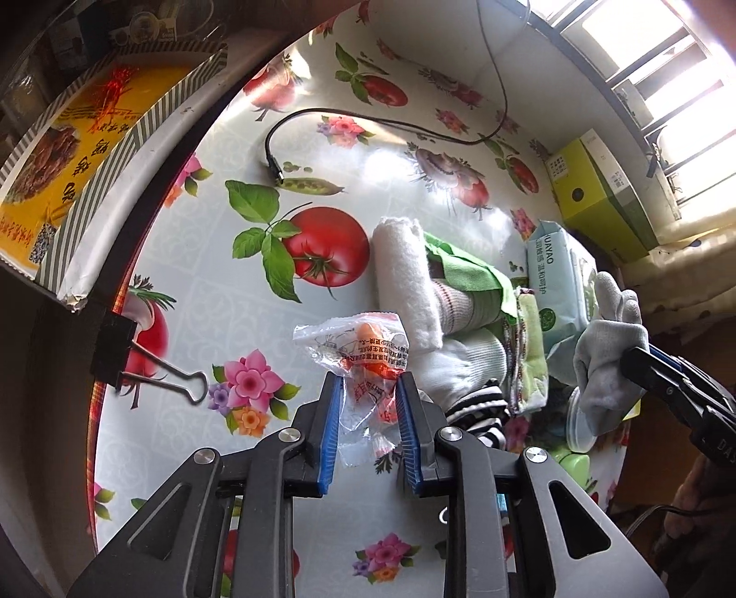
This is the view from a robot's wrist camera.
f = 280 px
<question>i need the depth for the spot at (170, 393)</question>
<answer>147 millimetres</answer>
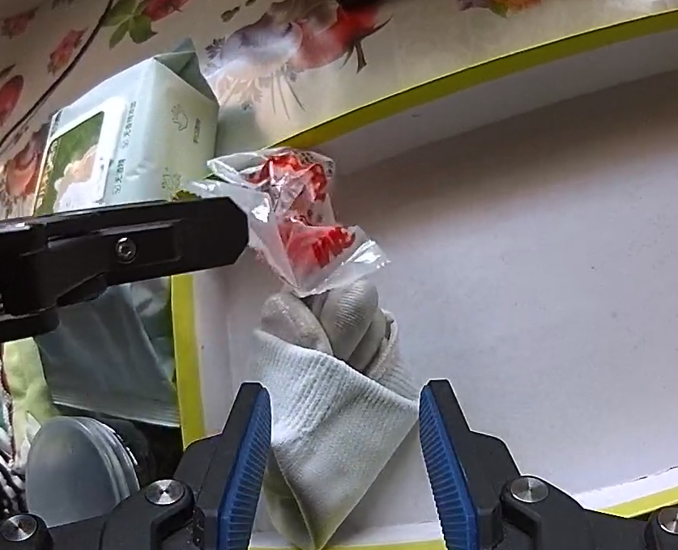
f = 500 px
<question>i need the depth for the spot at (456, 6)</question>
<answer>215 millimetres</answer>
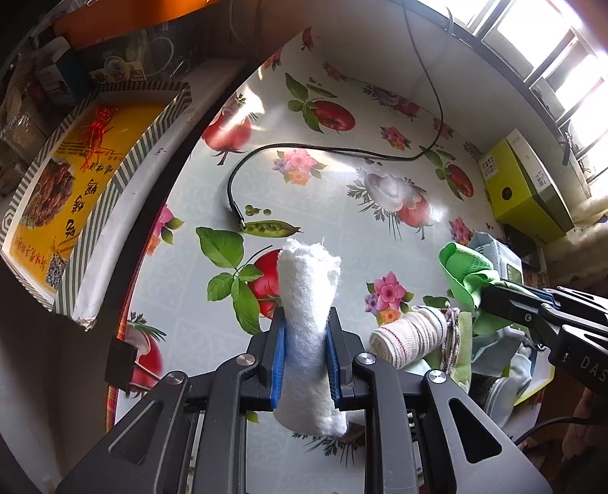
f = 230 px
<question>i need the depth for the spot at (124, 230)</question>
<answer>198 millimetres</answer>
